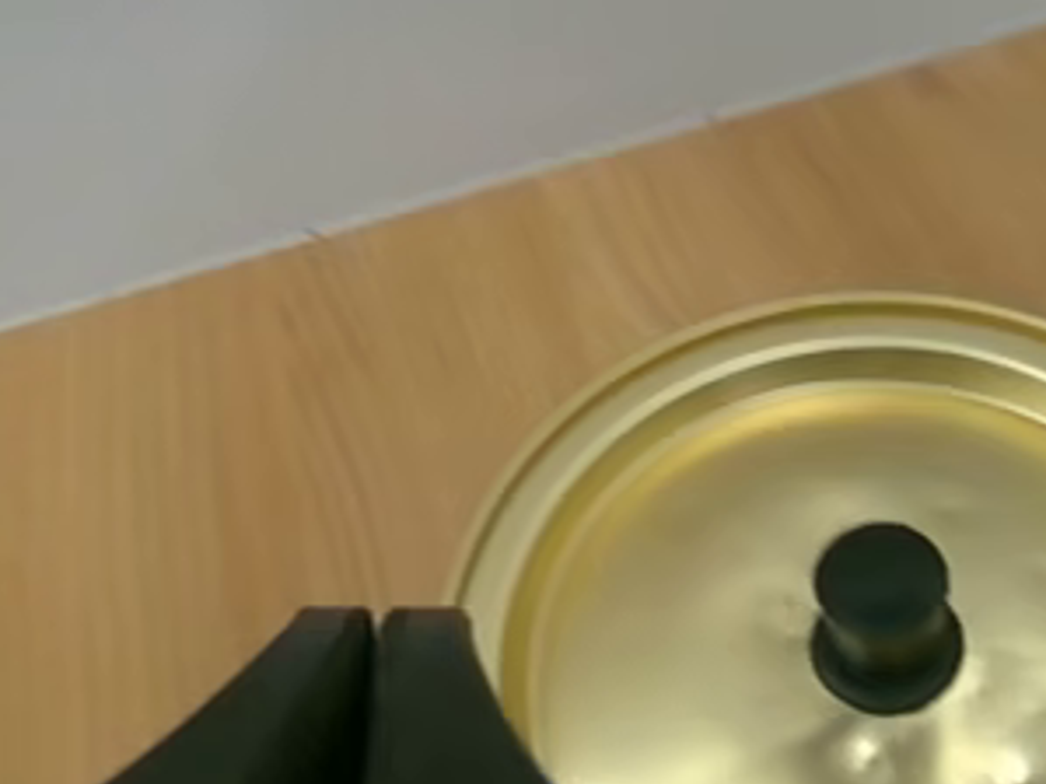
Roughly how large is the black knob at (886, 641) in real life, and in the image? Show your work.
True size ~ 3.4 cm
Edges: (886, 526), (886, 712)
Size in pixels = 712 - 526 = 186 px
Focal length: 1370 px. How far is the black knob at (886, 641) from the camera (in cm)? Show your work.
Depth = focal length * true size / size in pixels = 1370 * 3.4 / 186 = 25.0 cm
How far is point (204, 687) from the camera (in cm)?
36.0
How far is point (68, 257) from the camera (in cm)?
44.7
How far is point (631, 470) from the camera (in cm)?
29.9
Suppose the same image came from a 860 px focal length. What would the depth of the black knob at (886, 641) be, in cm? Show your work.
Depth = focal length * true size / size in pixels = 860 * 3.4 / 186 = 15.7 cm
